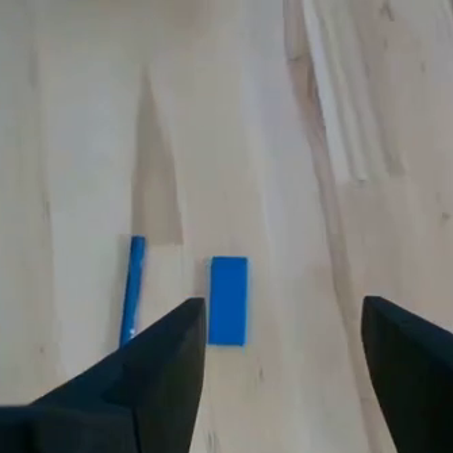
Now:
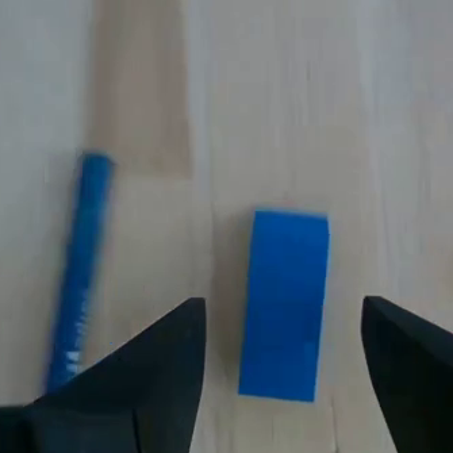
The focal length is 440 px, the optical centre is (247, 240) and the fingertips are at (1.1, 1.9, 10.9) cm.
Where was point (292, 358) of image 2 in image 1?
[232, 324]
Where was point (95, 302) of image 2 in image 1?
[140, 306]
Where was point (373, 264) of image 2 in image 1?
[271, 281]
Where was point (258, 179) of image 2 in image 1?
[214, 242]
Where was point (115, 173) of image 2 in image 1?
[147, 244]
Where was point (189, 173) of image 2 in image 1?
[182, 242]
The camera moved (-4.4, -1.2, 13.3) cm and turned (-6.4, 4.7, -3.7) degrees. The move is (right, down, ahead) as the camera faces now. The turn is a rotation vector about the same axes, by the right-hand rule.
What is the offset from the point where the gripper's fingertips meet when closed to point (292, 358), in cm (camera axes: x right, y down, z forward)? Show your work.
Match in image 1: (232, 324)
Lens distortion: small
With the camera's turn undone = (232, 324) rotated by (6.4, -4.7, 3.7) degrees = (192, 272)
Parallax in x = 192 - 292 = -100 px
Pixels from centre = 192 - 247 = -55 px
Depth = (focal length × move right - pixels from centre × move ahead) / parallax = (440 × (-4.4) - (-55) × 13.3) / (-100) = (-1936 - (-731.5)) / (-100) = -1204.5 / (-100) = 12.0 cm
Right of the camera = (x - centre x) × depth / focal length = (292 - 247) × 12.0 / 440 = 1.2 cm
Down from the camera = (y - centre y) × depth / focal length = (358 - 240) × 12.0 / 440 = 3.2 cm
From the fingertips = (right, down, depth) - fingertips = (1.2, 3.2, 12.0) - (1.1, 1.9, 10.9) = (0.1, 1.3, 1.1) cm
Between the fingers? maybe
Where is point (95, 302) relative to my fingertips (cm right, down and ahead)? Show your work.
Match in image 1: (140, 306)
Lens distortion: small
With the camera's turn undone = (140, 306) rotated by (6.4, -4.7, 3.7) degrees = (100, 249)
Parallax in y = 249 - 302 = -53 px
Pixels from centre = 249 - 240 = 9 px
Depth = (focal length × move down - pixels from centre × move ahead) / parallax = (440 × (-1.2) - 9 × 13.3) / (-53) = (-528 - 119.7) / (-53) = -647.7 / (-53) = 12.2 cm
Right of the camera = (x - centre x) × depth / focal length = (95 - 247) × 12.2 / 440 = -4.2 cm
Down from the camera = (y - centre y) × depth / focal length = (302 - 240) × 12.2 / 440 = 1.7 cm
From the fingertips = (right, down, depth) - fingertips = (-4.2, 1.7, 12.2) - (1.1, 1.9, 10.9) = (-5.3, -0.2, 1.3) cm
Between the fingers? no
